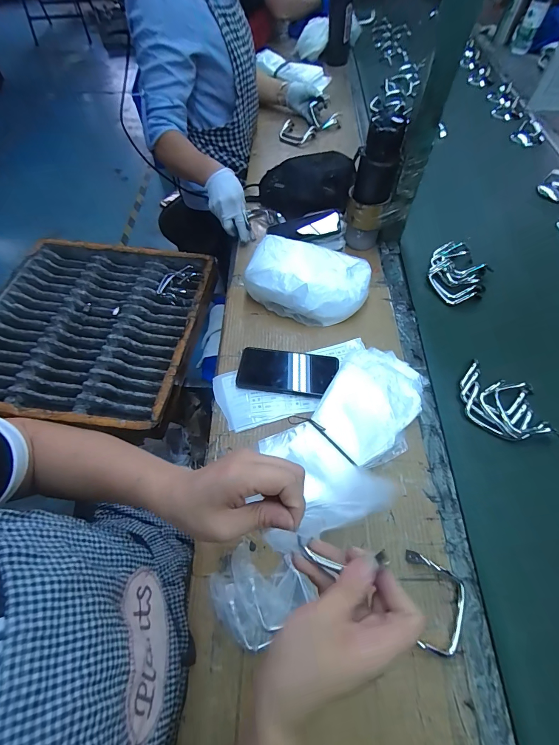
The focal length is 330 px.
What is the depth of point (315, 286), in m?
0.572
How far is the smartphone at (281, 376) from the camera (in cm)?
55.3
